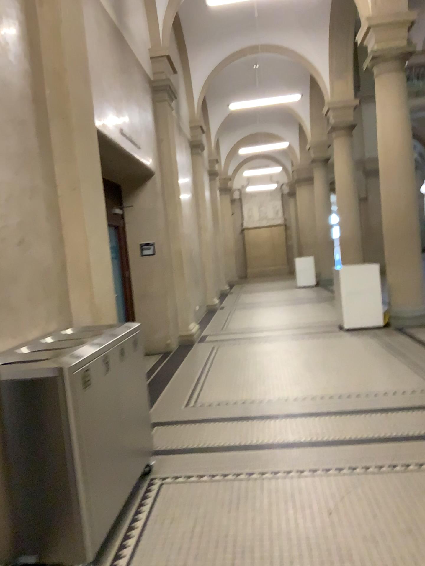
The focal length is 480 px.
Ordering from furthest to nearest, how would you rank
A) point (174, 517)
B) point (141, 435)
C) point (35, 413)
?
point (141, 435) → point (174, 517) → point (35, 413)

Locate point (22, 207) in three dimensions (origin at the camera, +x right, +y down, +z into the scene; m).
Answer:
(-1.17, -0.45, 2.91)

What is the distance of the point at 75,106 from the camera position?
3641 millimetres

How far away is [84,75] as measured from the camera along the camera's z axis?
12.3ft

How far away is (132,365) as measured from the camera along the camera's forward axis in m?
2.93

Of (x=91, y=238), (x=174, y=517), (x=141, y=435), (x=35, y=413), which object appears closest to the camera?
(x=35, y=413)

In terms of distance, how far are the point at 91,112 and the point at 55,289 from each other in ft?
4.99

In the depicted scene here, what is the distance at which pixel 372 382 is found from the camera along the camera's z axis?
4574 mm

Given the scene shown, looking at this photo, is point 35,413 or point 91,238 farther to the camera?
point 91,238

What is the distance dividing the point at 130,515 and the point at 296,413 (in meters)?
1.88

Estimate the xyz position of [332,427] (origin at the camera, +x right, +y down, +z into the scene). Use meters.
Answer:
(0.92, 1.13, 3.70)

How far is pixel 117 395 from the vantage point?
2.65 metres

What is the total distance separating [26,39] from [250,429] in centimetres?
325

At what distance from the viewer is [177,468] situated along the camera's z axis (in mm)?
3189

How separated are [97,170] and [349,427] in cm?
280

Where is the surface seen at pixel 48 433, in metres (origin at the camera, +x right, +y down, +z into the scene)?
(-0.71, 0.66, 2.06)

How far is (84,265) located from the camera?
11.5 feet

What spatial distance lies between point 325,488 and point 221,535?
28.2 inches

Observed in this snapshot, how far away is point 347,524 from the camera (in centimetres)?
241

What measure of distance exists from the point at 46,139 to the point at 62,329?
4.48 feet

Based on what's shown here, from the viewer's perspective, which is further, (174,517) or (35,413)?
(174,517)

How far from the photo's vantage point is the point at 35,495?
6.88ft
